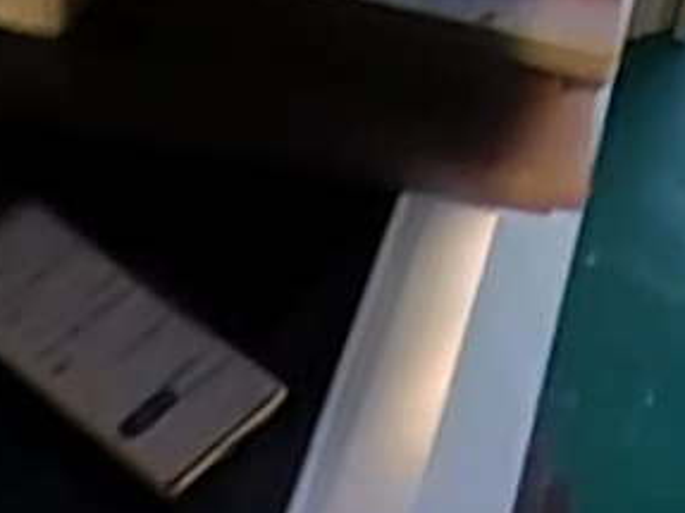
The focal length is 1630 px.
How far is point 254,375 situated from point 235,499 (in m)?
0.056

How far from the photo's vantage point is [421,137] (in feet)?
2.910

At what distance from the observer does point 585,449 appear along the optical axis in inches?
71.49

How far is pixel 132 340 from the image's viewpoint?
0.730 meters

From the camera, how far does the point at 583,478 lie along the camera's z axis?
1.772 metres

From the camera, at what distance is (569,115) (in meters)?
0.826

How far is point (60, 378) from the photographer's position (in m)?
0.710

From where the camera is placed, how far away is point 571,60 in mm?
809

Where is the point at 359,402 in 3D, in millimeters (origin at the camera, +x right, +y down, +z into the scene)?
(8, 69, 779)

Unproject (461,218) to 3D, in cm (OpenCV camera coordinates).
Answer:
(6.2, -2.0, 84.6)

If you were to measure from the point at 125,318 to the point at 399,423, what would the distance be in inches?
5.81

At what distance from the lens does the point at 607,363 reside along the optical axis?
190.3cm

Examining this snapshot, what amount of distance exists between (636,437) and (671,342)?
0.566 ft

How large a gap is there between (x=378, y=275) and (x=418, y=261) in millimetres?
37

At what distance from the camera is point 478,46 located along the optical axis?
80.7 centimetres

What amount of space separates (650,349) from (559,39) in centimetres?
118.2

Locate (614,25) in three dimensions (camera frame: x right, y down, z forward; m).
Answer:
(0.136, -0.116, 0.818)
